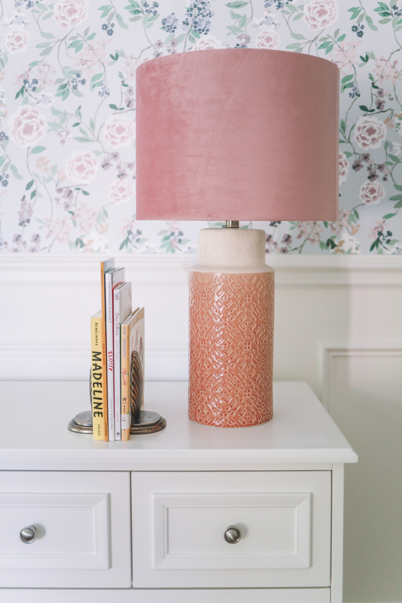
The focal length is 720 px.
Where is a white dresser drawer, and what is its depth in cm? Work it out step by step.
Location: (223, 503)
Endpoints: (133, 530), (330, 527)
Span in the image = sqrt((330 - 133)**2 + (530 - 527)**2) = 197 px
Actual span ~ 32.1 cm
Depth = focal length * actual span / span in the image = 720 * 32.1 / 197 = 117.3 cm
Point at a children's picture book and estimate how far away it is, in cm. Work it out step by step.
Location: (104, 371)
Endpoints: (104, 261), (106, 440)
Span in the image = sqrt((106 - 104)**2 + (440 - 261)**2) = 179 px
Actual span ~ 30.6 cm
Depth = focal length * actual span / span in the image = 720 * 30.6 / 179 = 123.1 cm
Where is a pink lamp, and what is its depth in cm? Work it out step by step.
Location: (235, 175)
Endpoints: (227, 426), (241, 49)
Span in the image = sqrt((241 - 227)**2 + (426 - 49)**2) = 377 px
Actual span ~ 59.3 cm
Depth = focal length * actual span / span in the image = 720 * 59.3 / 377 = 113.3 cm
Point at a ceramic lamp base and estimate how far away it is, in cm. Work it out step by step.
Location: (232, 330)
Endpoints: (230, 426), (232, 230)
Span in the image = sqrt((232 - 230)**2 + (426 - 230)**2) = 196 px
Actual span ~ 33.8 cm
Depth = focal length * actual span / span in the image = 720 * 33.8 / 196 = 124.2 cm
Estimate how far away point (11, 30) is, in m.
1.547
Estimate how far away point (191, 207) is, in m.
1.123
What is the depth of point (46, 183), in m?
1.572
